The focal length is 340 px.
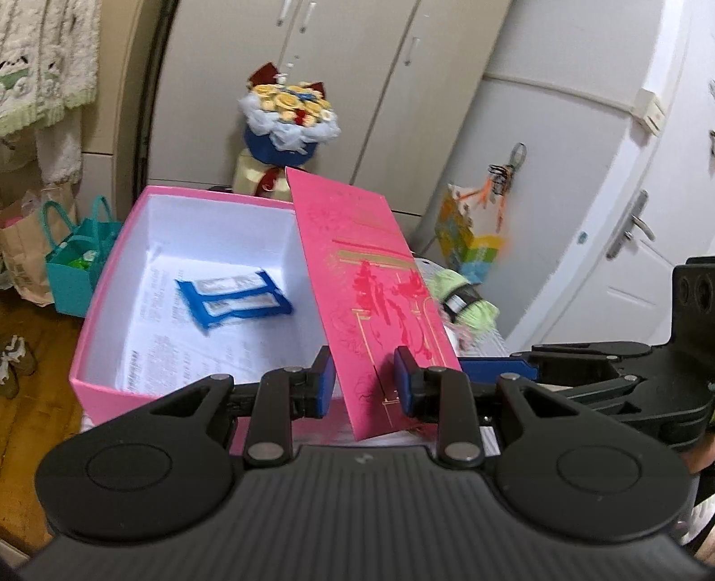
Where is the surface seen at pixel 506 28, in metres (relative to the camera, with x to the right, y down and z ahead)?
(0.574, -0.998, 0.896)

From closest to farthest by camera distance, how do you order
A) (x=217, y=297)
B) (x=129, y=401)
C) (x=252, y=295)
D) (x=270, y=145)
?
(x=129, y=401)
(x=217, y=297)
(x=252, y=295)
(x=270, y=145)

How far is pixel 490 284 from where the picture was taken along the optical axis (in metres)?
0.960

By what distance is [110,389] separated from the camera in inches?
6.12

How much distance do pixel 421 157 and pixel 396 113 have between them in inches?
8.08

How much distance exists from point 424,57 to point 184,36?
2.496 feet

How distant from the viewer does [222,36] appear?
2.256 feet

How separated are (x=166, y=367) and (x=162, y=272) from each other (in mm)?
151

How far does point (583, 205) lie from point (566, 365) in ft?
2.296

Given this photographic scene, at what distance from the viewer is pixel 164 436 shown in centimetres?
5.9

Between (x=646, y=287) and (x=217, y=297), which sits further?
(x=646, y=287)

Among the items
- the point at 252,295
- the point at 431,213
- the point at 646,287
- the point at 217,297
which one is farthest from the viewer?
the point at 431,213

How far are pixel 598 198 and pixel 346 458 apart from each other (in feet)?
2.798

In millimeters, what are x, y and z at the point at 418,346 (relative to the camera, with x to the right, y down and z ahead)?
(32, 30, 177)

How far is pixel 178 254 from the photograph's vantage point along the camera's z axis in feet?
1.344

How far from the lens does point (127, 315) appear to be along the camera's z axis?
301 mm

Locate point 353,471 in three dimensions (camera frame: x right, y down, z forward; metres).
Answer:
(-0.001, 0.033, 0.054)

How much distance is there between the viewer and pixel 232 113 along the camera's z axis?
0.856m

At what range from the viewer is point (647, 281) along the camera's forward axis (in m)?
0.856

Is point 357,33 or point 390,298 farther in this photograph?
point 357,33

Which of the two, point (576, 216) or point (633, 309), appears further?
point (633, 309)

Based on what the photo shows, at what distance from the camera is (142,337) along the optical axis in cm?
30.5

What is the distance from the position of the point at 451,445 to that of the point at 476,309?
0.442 metres
